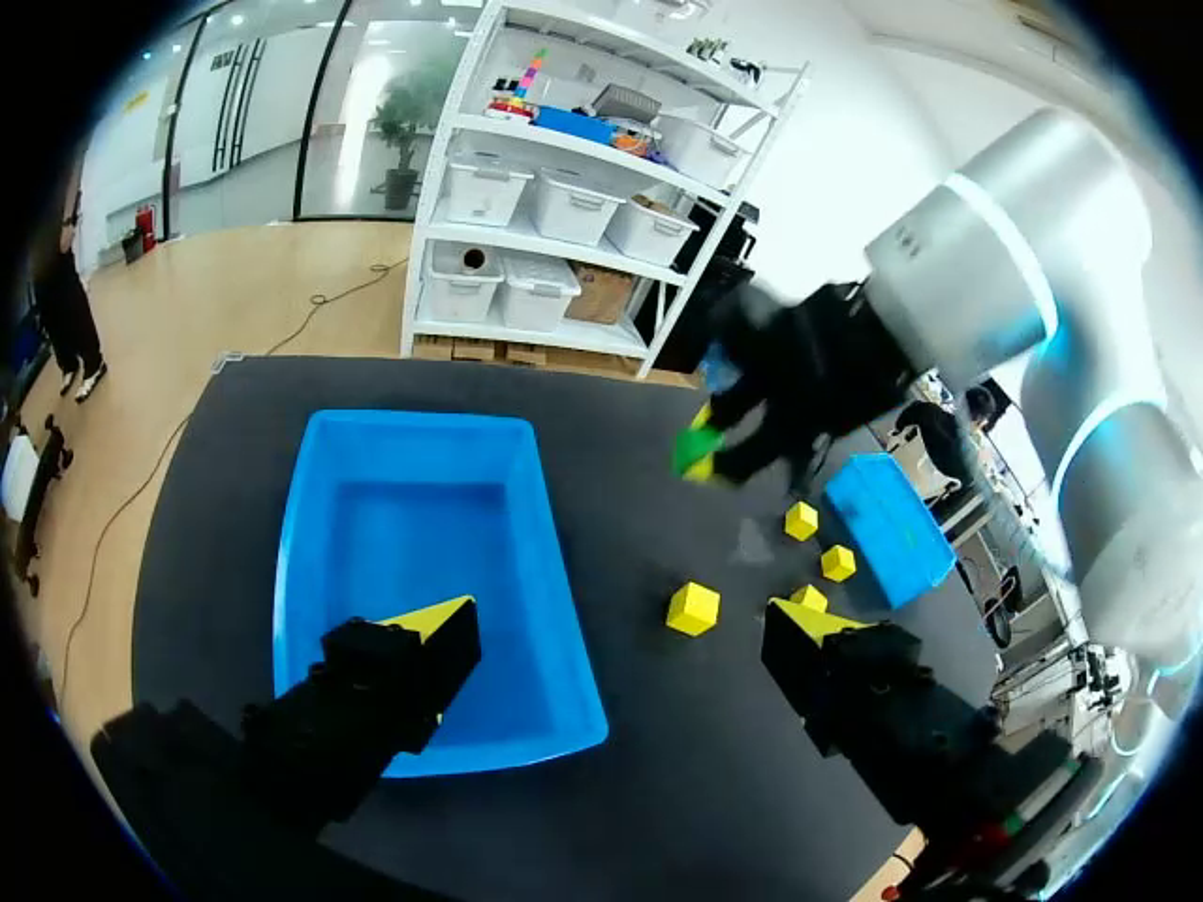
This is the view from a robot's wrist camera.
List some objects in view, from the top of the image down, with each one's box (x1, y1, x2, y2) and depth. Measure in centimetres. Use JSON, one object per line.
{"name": "white storage shelf", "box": [455, 113, 729, 209], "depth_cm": 110.5}
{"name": "clear plastic storage box", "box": [656, 115, 750, 190], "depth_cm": 111.7}
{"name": "clear plastic storage box", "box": [445, 152, 534, 227], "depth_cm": 104.8}
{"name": "clear plastic storage box", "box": [534, 167, 626, 244], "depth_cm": 119.4}
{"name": "white storage shelf", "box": [427, 201, 686, 286], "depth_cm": 119.8}
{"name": "clear plastic storage box", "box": [605, 201, 699, 267], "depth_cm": 133.6}
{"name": "clear plastic storage box", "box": [423, 242, 504, 321], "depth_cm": 128.3}
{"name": "clear plastic storage box", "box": [500, 252, 581, 331], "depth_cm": 140.5}
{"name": "white storage shelf", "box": [414, 303, 648, 359], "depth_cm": 175.1}
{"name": "blue plastic tray", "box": [273, 412, 607, 778], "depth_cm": 26.3}
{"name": "small blue bin", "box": [823, 453, 955, 609], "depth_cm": 43.0}
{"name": "yellow cube", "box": [784, 502, 818, 541], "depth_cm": 42.4}
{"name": "yellow cube", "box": [821, 545, 857, 583], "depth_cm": 40.1}
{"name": "yellow cube", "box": [665, 583, 720, 637], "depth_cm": 28.9}

